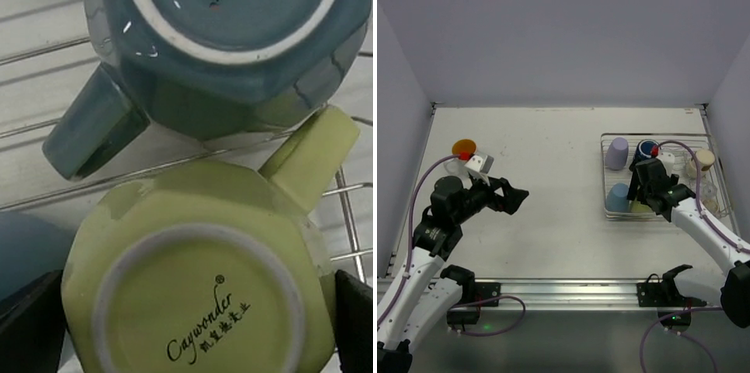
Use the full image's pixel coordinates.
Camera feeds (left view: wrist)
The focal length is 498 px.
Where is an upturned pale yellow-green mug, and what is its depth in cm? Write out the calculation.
Location: (198, 329)
Edges: (67, 258), (333, 285)
Span in pixels = sqrt((333 - 67)**2 + (285 - 258)**2) = 267 px
Physical span ~ 6.7 cm
Distance from the camera = focal length * physical span / span in pixels = 498 * 6.7 / 267 = 12.5 cm
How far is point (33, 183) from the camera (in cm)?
24.4
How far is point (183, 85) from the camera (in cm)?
11.0
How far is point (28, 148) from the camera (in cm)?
24.2
